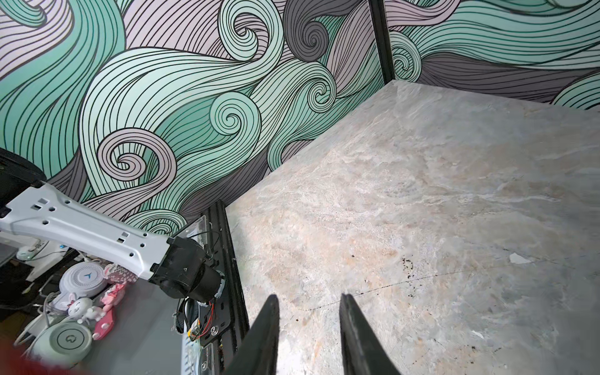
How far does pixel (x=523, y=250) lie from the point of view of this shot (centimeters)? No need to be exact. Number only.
29
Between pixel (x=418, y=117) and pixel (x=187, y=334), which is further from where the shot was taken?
pixel (x=418, y=117)
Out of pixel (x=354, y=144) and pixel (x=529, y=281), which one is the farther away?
pixel (x=354, y=144)
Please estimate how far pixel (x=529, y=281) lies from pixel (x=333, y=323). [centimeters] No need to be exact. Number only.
27
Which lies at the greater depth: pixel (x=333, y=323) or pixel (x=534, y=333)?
pixel (x=333, y=323)
